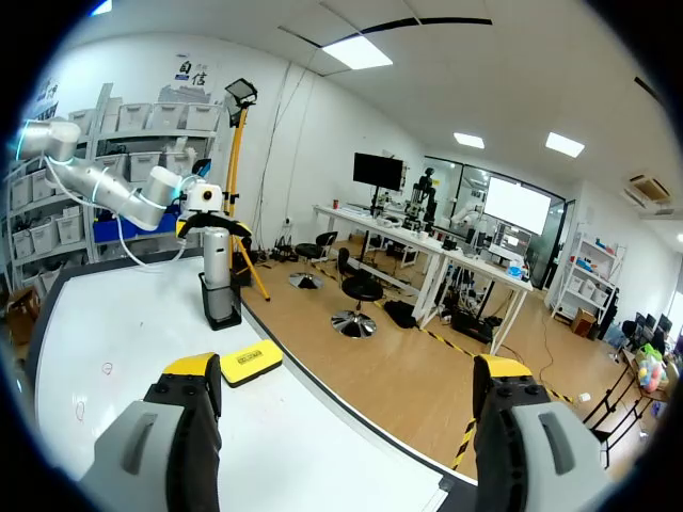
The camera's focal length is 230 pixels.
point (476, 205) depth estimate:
2.42 m.
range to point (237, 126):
1.52 m.
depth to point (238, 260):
2.06 m.
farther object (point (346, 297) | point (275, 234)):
Point (275, 234).
